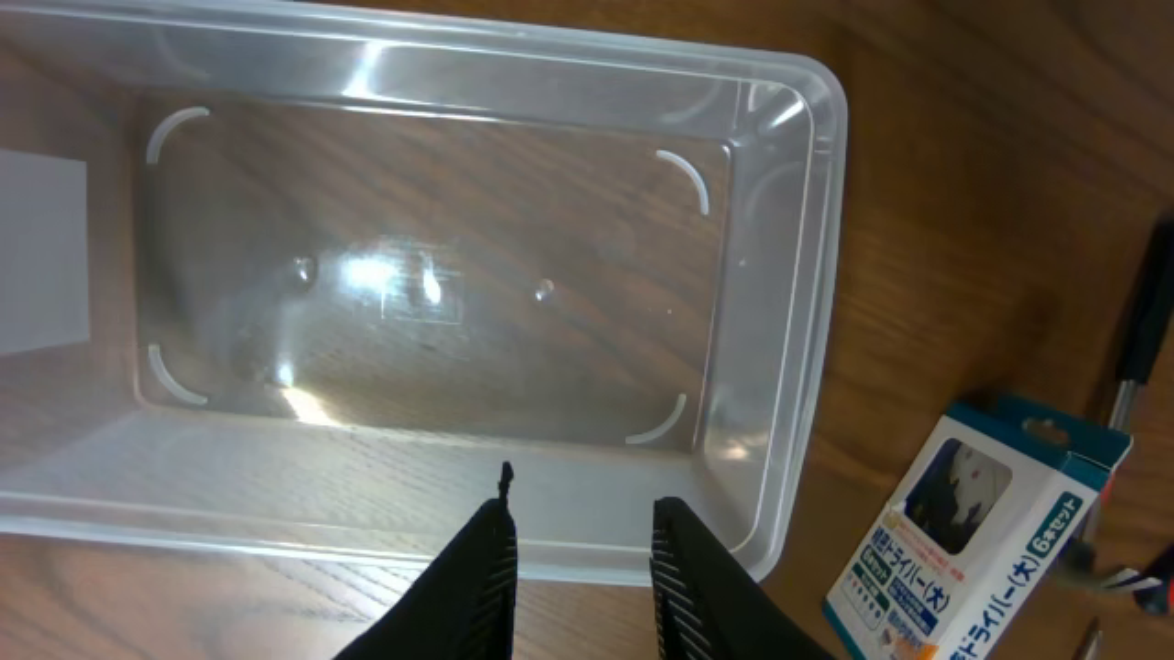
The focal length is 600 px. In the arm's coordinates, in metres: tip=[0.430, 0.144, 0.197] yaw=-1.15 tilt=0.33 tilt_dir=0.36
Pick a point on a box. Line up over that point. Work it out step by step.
Box: pixel (1013, 468)
Going straight down, the gripper lands at: (575, 355)
Gap right in the picture ≈ 0.185 m
Gap up in the picture ≈ -0.040 m
Picture right, in the arm's axes = (cos(yaw), sin(yaw)) = (cos(-1.15), sin(-1.15)) = (0.408, -0.913)
Picture up, in the arm's axes = (-sin(yaw), cos(yaw)) = (0.913, 0.408)
Move = gap right × picture right + gap up × picture up = 0.185 × (0.408, -0.913) + (-0.040) × (0.913, 0.408) = (0.039, -0.185) m
New position = tip + move = (0.430, 0.144) + (0.039, -0.185) = (0.469, -0.041) m
Length of the move = √(0.039² + (-0.185)²) = 0.189 m
Lined up to begin with (within 0.02 m)? 0.189 ≥ 0.02, so no
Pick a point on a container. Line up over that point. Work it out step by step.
Container: pixel (417, 248)
Going straight down, the gripper lands at: (575, 355)
Gap right in the picture ≈ -0.077 m
Gap up in the picture ≈ 0.053 m
Picture right, in the arm's axes = (cos(yaw), sin(yaw)) = (cos(-1.15), sin(-1.15)) = (0.408, -0.913)
Picture up, in the arm's axes = (-sin(yaw), cos(yaw)) = (0.913, 0.408)
Move = gap right × picture right + gap up × picture up = -0.077 × (0.408, -0.913) + 0.053 × (0.913, 0.408) = (0.017, 0.092) m
New position = tip + move = (0.430, 0.144) + (0.017, 0.092) = (0.447, 0.236) m
Length of the move = √(0.017² + 0.092²) = 0.094 m
Lined up to begin with (within 0.02 m)? 0.094 ≥ 0.02, so no
